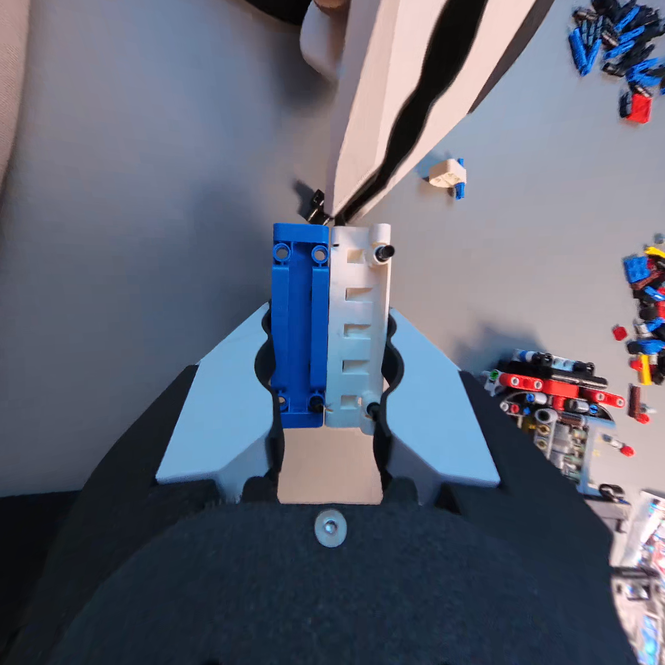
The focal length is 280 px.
* **lens-to-half-built model at (561, 406) distance:** 16.8 centimetres
* **the blue-and-white panel at (334, 324) depth from viewpoint:** 12.0 centimetres
* **dist the blue-and-white panel at (334, 324) to the half-built model at (561, 406):** 15.4 centimetres
* **estimated depth of the spot at pixel (549, 3):** 10.8 centimetres
* **farthest of the spot at pixel (451, 92) and the spot at pixel (103, 225):** the spot at pixel (103, 225)
